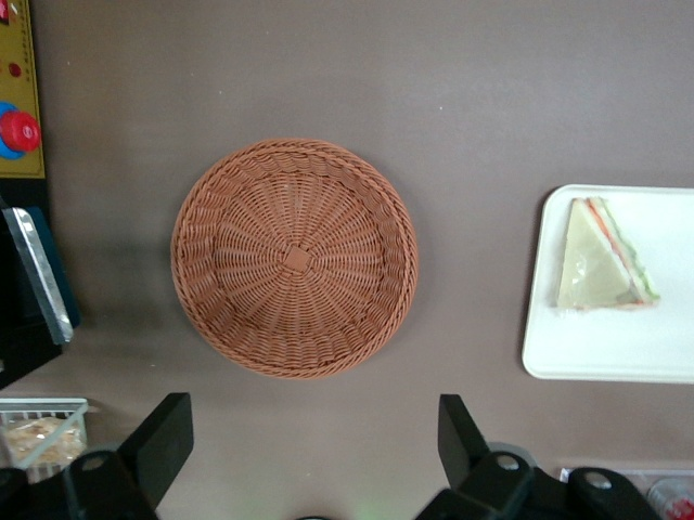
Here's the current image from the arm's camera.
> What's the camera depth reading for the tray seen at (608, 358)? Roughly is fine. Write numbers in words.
Fifty-eight centimetres
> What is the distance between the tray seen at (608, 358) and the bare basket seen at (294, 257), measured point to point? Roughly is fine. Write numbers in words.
Forty-five centimetres
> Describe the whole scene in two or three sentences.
A grey tabletop is seen from above, with an empty round brown woven basket near the middle and a wrapped triangular sandwich on a white tray at the right. At the left edge are a yellow panel with a red button and a dark object with a silver handle, and below them is a pale bin holding something in clear wrapping. Black gripper parts reach in from the bottom of the view.
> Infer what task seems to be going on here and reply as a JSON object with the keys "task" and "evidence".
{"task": "probably picking up a wrapped sandwich and moving it between the tray and the basket", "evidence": "black gripper parts at the bottom edge, a wrapped sandwich on a white tray, and an empty round basket on the table"}
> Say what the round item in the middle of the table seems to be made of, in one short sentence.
It seems to be made of woven wicker or a wicker-like material.
